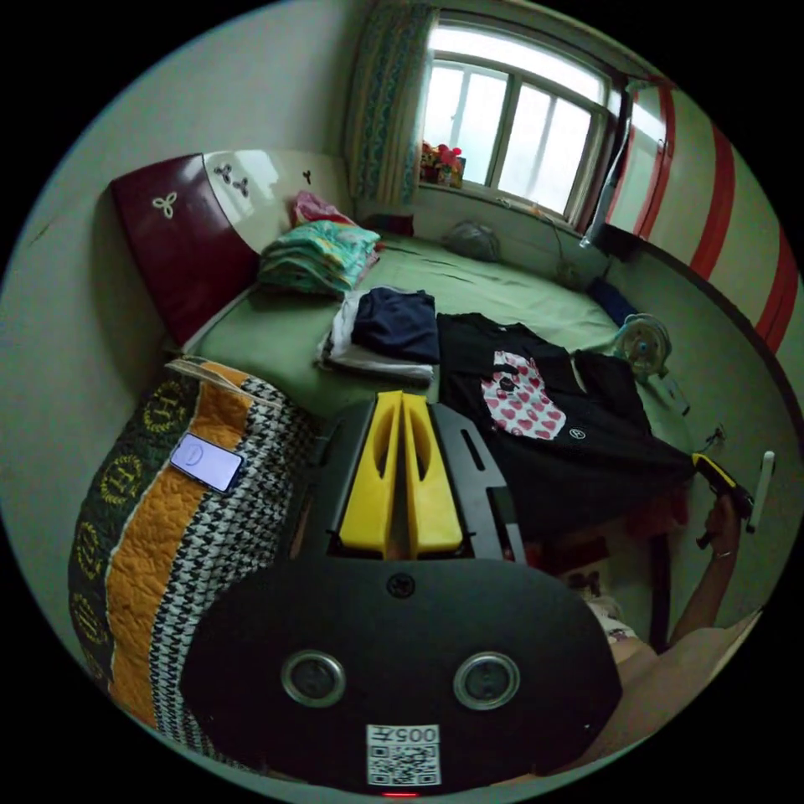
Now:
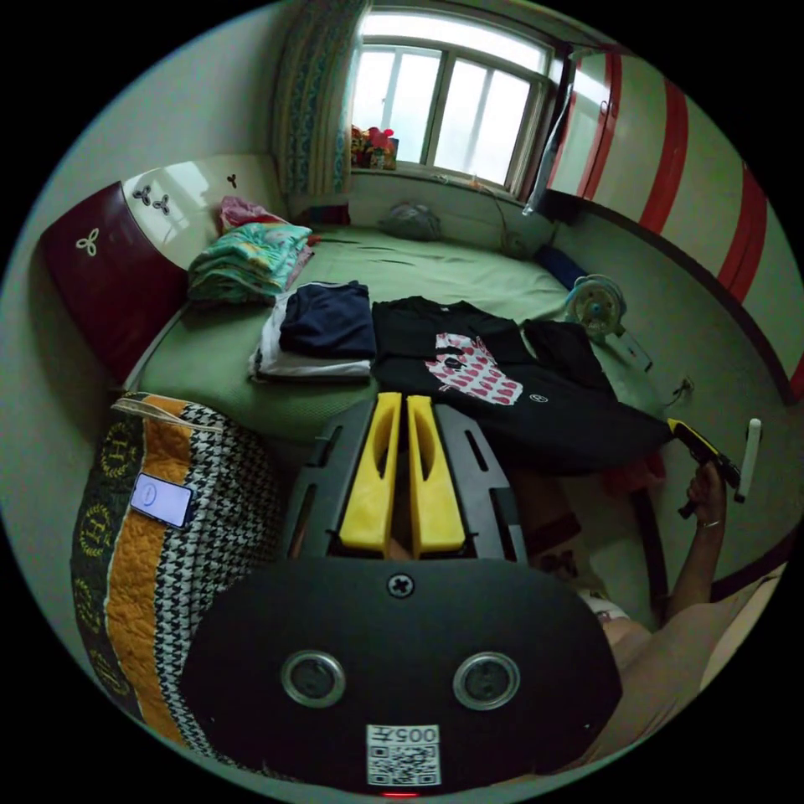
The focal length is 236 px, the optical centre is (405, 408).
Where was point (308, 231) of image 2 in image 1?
[377, 237]
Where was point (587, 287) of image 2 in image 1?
[636, 325]
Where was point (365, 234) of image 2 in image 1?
[428, 247]
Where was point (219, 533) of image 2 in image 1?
[257, 505]
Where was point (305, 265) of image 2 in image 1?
[371, 268]
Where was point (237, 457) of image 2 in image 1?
[289, 436]
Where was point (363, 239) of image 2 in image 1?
[425, 252]
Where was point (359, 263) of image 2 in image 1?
[422, 274]
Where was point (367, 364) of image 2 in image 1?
[430, 369]
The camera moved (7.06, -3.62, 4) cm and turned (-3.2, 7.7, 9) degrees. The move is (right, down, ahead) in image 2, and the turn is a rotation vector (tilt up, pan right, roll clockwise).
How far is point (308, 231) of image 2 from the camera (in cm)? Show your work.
Match in image 1: (377, 237)
Lens distortion: too large to triangulate
Estimated depth ≈ 107.3 cm
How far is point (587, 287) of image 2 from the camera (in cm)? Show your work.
Match in image 1: (636, 325)
Lens distortion: too large to triangulate
Estimated depth ≈ 100.6 cm
